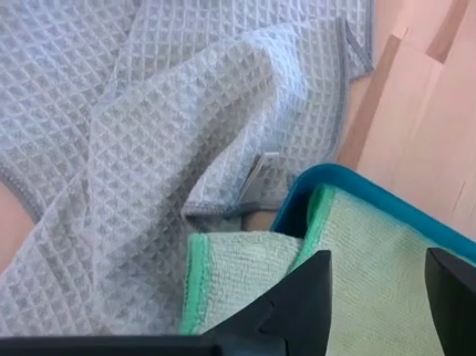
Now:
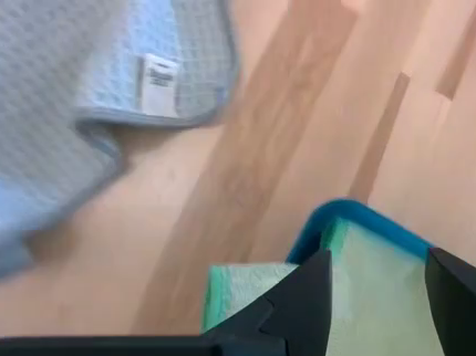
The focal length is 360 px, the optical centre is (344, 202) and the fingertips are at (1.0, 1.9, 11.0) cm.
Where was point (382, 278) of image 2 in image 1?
[371, 244]
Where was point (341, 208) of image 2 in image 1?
[328, 173]
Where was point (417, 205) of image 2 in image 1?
[408, 171]
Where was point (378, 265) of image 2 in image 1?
[366, 232]
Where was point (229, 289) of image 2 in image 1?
[211, 257]
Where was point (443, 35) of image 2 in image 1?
out of view
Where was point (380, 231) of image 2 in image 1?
[369, 198]
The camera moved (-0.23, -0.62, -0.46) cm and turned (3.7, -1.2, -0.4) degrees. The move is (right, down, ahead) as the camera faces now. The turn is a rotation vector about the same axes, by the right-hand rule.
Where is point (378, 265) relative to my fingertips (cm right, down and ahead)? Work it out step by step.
Match in image 1: (366, 232)
Lens distortion: small, but the shift is too small to rely on once the turn is undone
Estimated depth ≈ 18.2 cm
Right of the camera = (x - centre x) * depth / focal length = (378 - 344) * 18.2 / 360 = 1.7 cm
Down from the camera = (y - centre y) * depth / focal length = (265 - 202) * 18.2 / 360 = 3.2 cm
Offset = (right, down, depth) - fingertips = (1.7, 3.2, 18.2) - (1.0, 1.9, 11.0) = (0.7, 1.3, 7.2) cm
Between the fingers? no
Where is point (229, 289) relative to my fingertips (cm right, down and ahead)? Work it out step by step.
Match in image 1: (211, 257)
Lens distortion: small
With the camera's turn undone = (211, 257) rotated by (-3.7, 1.2, 0.4) degrees = (218, 280)
Shift in x = 218 - 229 = -11 px
Pixels from centre = 218 - 344 = -126 px
Depth = (focal length * move right - pixels from centre * move ahead) / shift = (360 * (-0.23) - (-126) * (-0.46)) / (-11) = (-82.8 - 57.96) / (-11) = -140.76 / (-11) = 12.8 cm
Right of the camera = (x - centre x) * depth / focal length = (229 - 344) * 12.8 / 360 = -4.1 cm
Down from the camera = (y - centre y) * depth / focal length = (289 - 202) * 12.8 / 360 = 3.1 cm
Offset = (right, down, depth) - fingertips = (-4.1, 3.1, 12.8) - (1.0, 1.9, 11.0) = (-5.1, 1.2, 1.8) cm
Between the fingers? no
